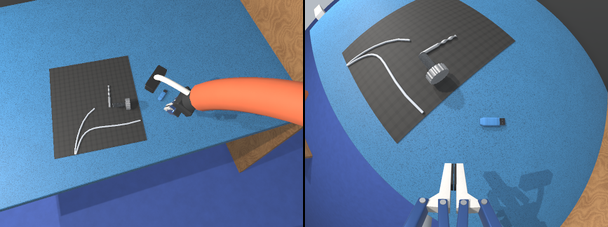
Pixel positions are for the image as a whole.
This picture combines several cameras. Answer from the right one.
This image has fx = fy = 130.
(1) What's the distance from my viewpoint to the plug near [492, 121]?
Solution: 214 millimetres
(2) Camera-to-point at [474, 78] range?
Solution: 231 millimetres
(3) Which is farther away in this picture, the bolt near [436, 71] or the point at [540, 158]?
Solution: The point at [540, 158]
(4) Is the point at [485, 27] farther from the camera than the point at [545, 15]? Return a boolean.
Solution: False
(5) Verify: the point at [397, 26] has smaller depth from the camera than the point at [585, 51]. Return a boolean.
Solution: True
(6) I need the actual distance from the point at [585, 51] to the point at [545, 15], not the on-screen one.
Solution: 277 millimetres
(7) The point at [448, 119] — depth?
Solution: 216 millimetres
(8) Checking: how far is the plug near [492, 121] from the bolt near [436, 71]?
Solution: 126 millimetres
